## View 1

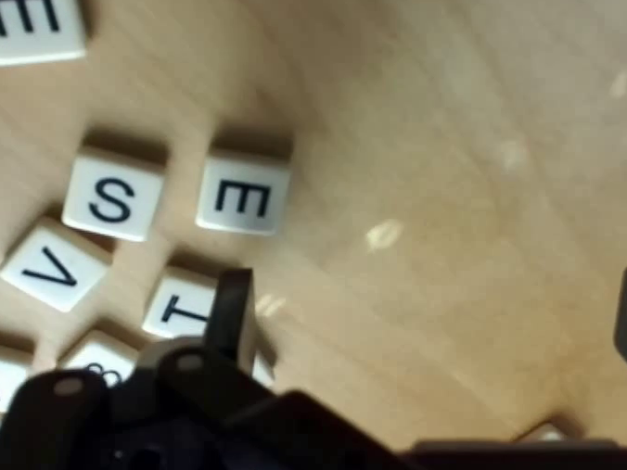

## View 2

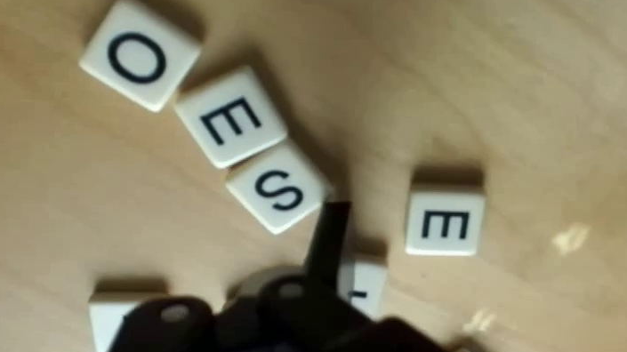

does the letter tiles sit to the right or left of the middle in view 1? Left.
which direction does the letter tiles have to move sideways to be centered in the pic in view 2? Left.
